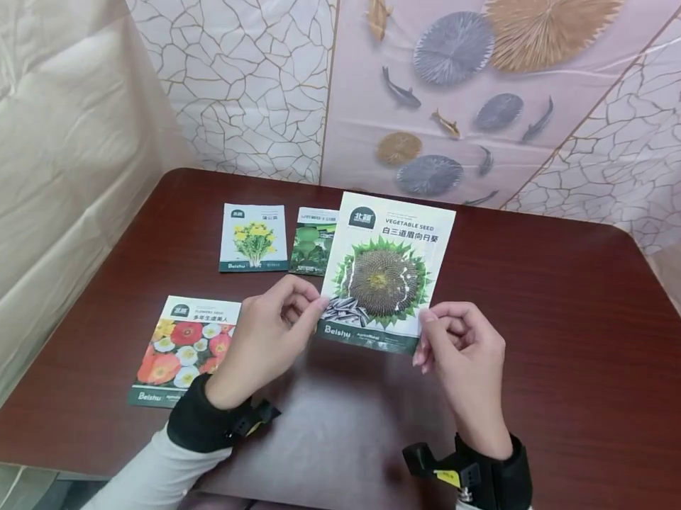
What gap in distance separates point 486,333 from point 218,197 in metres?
0.558

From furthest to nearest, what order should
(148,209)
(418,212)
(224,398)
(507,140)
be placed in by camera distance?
(148,209)
(507,140)
(418,212)
(224,398)

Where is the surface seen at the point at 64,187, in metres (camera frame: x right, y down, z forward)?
(-0.360, -0.098, 0.428)

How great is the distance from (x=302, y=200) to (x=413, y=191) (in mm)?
233

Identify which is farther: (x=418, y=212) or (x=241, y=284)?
(x=241, y=284)

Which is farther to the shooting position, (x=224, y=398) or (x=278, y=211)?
(x=278, y=211)

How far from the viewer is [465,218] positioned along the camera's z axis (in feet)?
2.429

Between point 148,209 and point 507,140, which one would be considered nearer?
point 507,140

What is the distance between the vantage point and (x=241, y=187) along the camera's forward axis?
0.712 meters

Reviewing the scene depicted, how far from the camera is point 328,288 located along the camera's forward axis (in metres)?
0.360

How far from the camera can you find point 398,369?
49.1 cm

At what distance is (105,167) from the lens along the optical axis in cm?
49.9

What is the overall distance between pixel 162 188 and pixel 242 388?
22.30 inches

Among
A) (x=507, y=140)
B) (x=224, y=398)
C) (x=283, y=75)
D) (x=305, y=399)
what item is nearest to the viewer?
(x=224, y=398)

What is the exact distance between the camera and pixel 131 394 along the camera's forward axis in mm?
431

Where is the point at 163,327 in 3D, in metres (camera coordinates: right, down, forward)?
(-0.261, 0.119, 0.493)

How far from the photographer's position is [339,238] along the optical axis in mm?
350

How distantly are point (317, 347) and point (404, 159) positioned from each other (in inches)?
15.87

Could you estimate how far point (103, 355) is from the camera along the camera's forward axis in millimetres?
451

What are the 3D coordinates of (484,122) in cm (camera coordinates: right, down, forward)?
(22.7, -23.2, 55.3)

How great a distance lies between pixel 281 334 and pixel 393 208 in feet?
0.567

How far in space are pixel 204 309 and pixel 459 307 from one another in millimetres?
371

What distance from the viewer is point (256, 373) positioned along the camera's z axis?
29.7 cm
